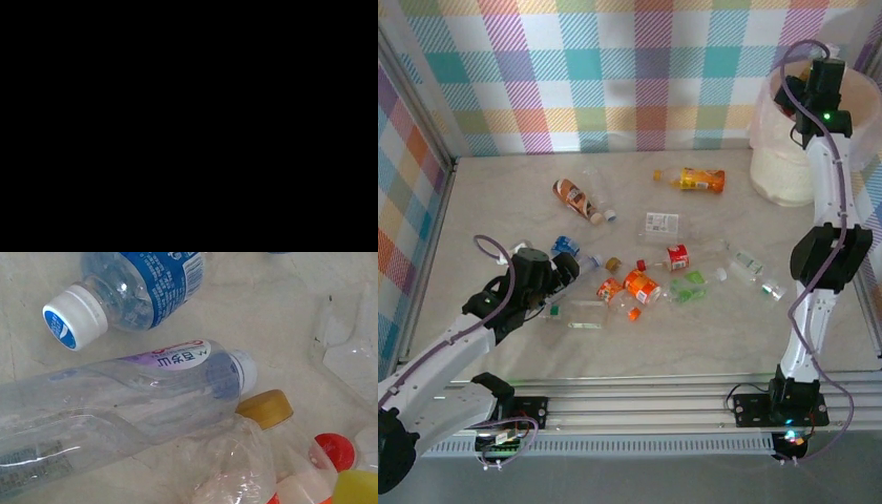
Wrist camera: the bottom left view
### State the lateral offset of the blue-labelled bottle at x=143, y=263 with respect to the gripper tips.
Left: 0.006 meters.

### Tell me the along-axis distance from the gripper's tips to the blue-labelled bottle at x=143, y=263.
0.116 meters.

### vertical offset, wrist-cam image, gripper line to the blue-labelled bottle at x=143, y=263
Up: 0.037 meters.

